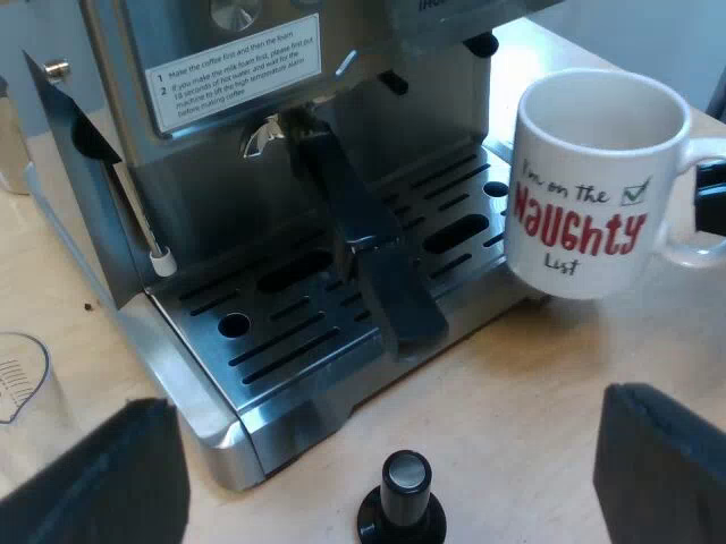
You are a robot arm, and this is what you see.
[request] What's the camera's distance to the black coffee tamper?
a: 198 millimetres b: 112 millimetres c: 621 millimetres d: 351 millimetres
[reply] d: 351 millimetres
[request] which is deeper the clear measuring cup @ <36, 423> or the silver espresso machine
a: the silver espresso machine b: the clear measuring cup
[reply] a: the silver espresso machine
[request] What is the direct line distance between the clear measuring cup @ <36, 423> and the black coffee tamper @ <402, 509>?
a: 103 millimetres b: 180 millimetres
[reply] b: 180 millimetres
